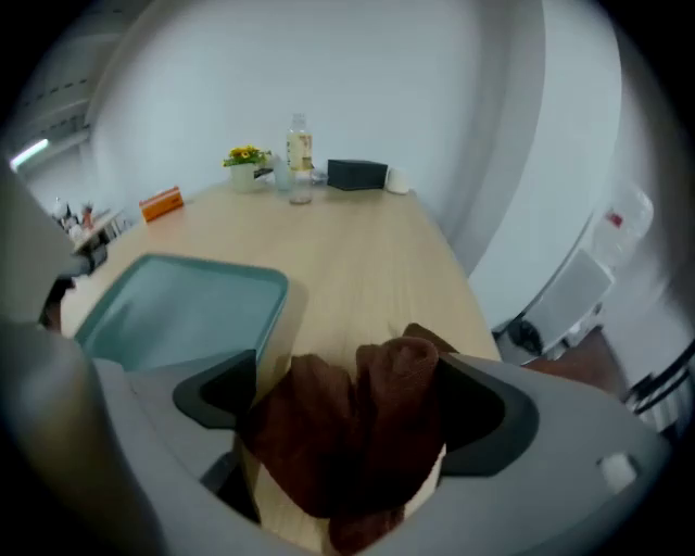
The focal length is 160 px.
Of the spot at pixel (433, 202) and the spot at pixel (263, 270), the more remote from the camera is the spot at pixel (433, 202).
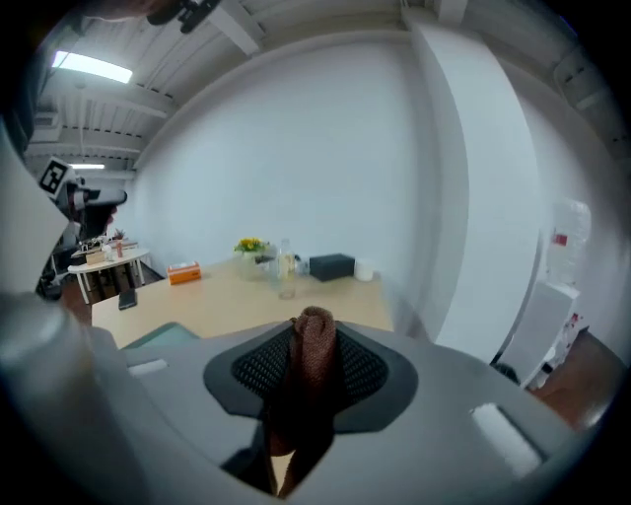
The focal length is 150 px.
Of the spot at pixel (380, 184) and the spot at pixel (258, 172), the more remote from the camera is the spot at pixel (258, 172).
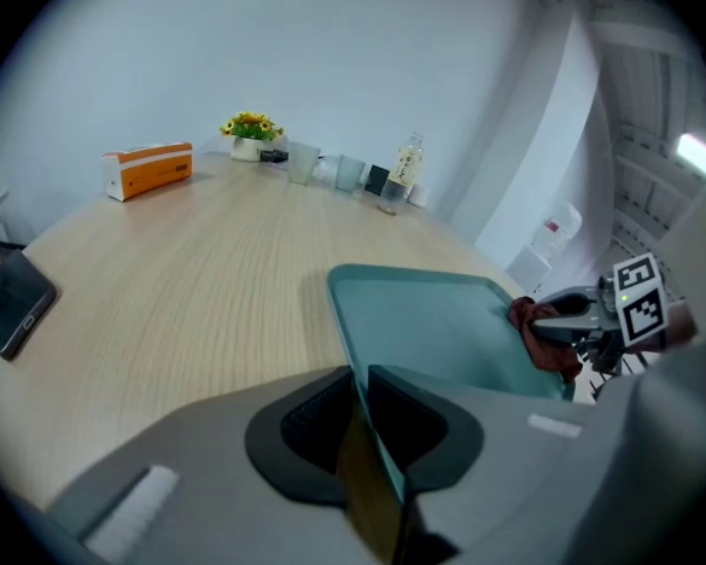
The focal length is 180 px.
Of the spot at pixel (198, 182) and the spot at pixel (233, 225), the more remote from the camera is the spot at pixel (198, 182).
